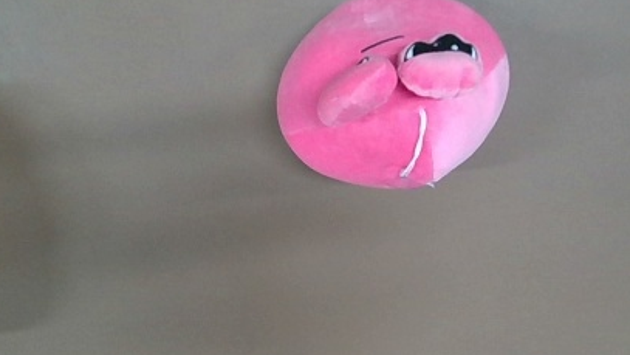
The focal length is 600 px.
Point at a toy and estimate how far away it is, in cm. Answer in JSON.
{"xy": [393, 87], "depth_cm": 39.8}
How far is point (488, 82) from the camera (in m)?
0.450
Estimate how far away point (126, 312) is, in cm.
62.7
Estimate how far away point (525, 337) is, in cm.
62.7
